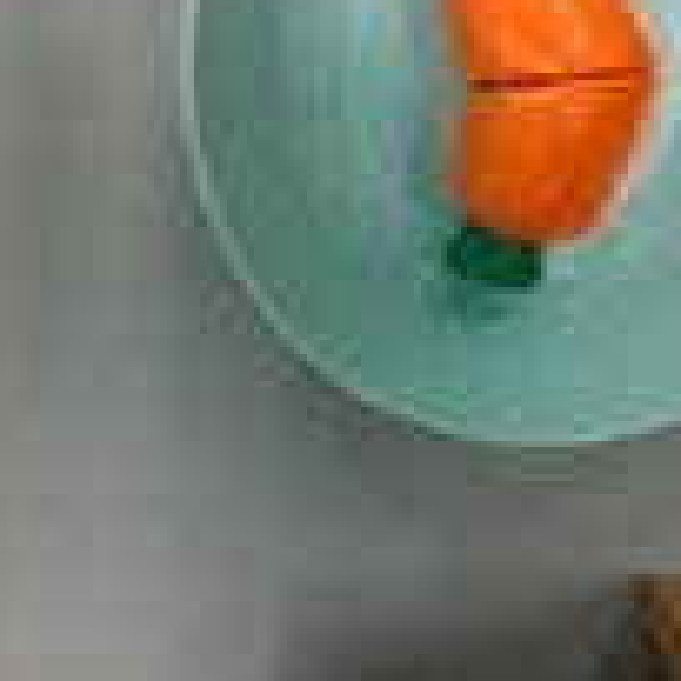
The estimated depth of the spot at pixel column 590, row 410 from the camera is 191 millimetres.
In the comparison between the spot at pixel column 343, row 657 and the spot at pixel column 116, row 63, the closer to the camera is the spot at pixel column 116, row 63.
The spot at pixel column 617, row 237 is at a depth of 219 millimetres.
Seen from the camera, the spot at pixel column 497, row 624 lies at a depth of 252 millimetres.
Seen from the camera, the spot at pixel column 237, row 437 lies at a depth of 239 millimetres.
